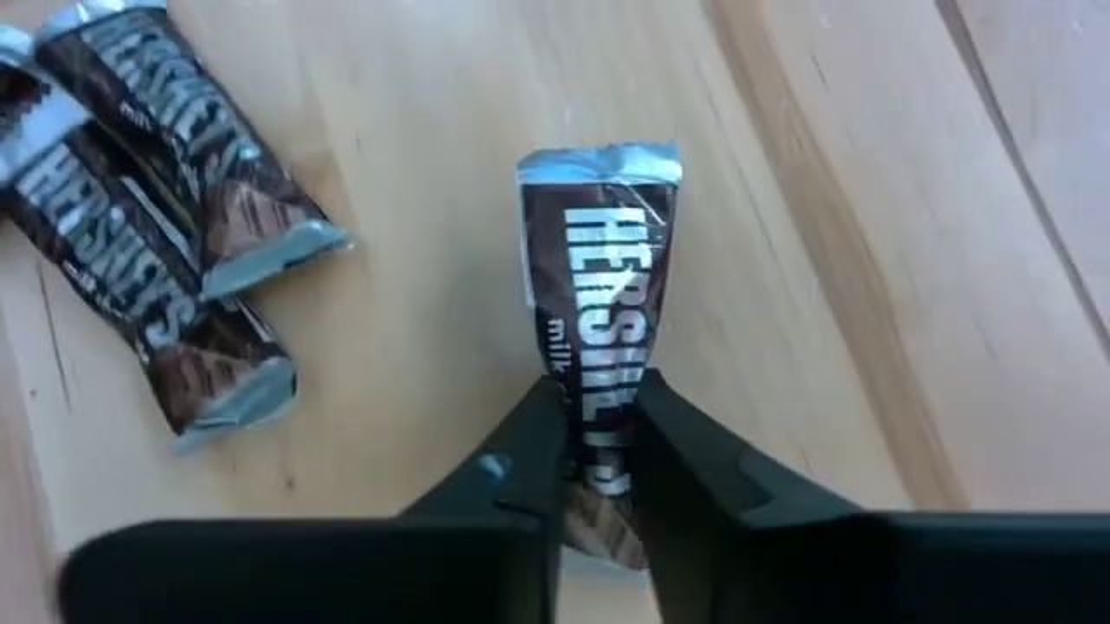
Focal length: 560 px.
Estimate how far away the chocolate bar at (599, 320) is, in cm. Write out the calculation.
Physical size ~ 6.8 cm
Edges: (599, 149), (599, 555)
Size in the image = 555 - 149 = 406 px
Distance from the camera = focal length * physical size / size in the image = 560 * 6.8 / 406 = 9.4 cm
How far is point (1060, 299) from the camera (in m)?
0.11
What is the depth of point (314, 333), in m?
0.12
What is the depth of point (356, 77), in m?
0.13
